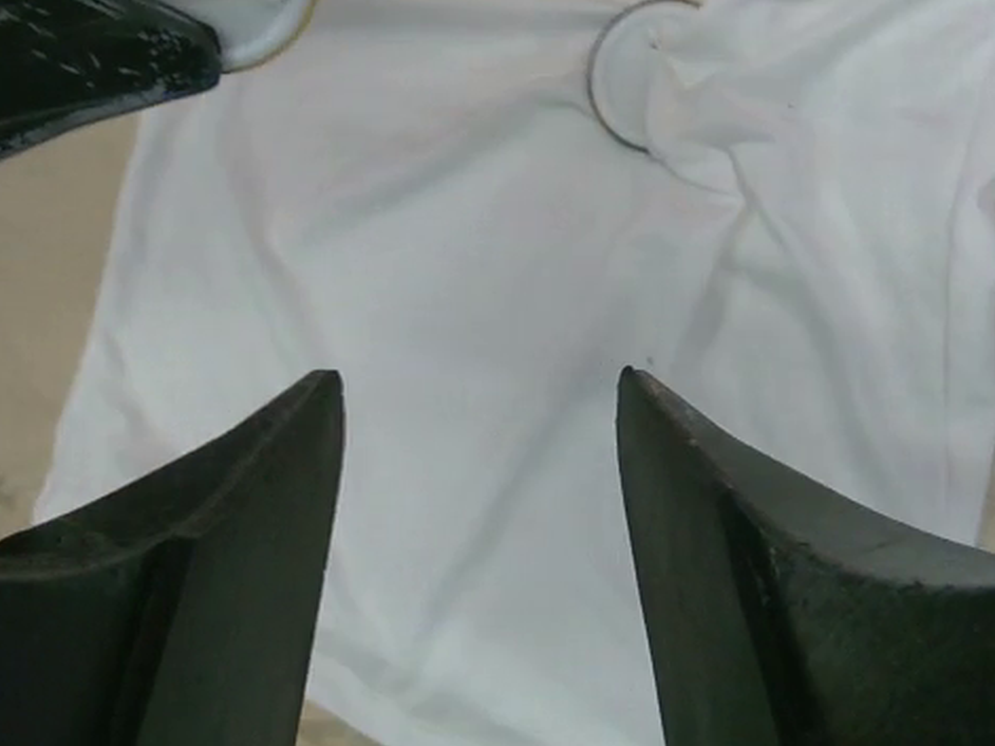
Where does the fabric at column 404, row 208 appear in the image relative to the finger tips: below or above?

above

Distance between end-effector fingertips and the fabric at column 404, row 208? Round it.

0.13m

